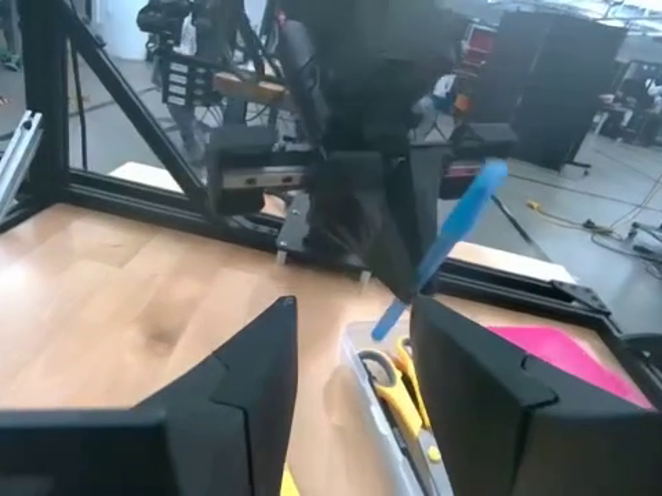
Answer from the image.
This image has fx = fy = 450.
**Question:** Which one is deeper in the image, the spot at (661, 239) or the spot at (573, 193)?
**Answer:** spot at (573, 193)

**Question:** distance from camera to the spot at (534, 394) in centimetres? A rough figure will do. Just the number.
**Answer:** 6

**Question:** Give the depth of the spot at (596, 270) relative to the camera. I need it in centimetres. A rough figure will do. Just the number.
**Answer:** 314

**Question:** Depth of the spot at (342, 323) minus depth of the spot at (377, 137) in centimetres? A rough figure will do. Just the number.
**Answer:** 22

**Question:** How far does the spot at (264, 368) lie from the point of view of this shot in centimetres? A rough figure will do. Just the number.
**Answer:** 7

